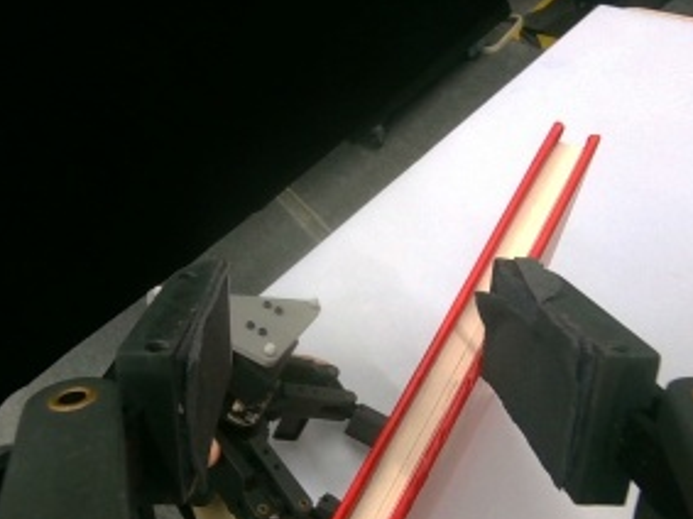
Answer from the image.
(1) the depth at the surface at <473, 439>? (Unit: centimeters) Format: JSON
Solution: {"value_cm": 33.3}
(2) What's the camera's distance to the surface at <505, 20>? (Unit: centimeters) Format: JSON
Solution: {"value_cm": 155.9}
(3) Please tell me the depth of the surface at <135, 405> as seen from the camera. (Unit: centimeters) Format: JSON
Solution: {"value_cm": 6.7}
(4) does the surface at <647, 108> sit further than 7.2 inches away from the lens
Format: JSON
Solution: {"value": true}
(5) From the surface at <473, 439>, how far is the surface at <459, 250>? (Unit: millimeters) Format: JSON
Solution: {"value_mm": 147}
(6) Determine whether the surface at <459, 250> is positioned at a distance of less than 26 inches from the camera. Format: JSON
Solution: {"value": true}
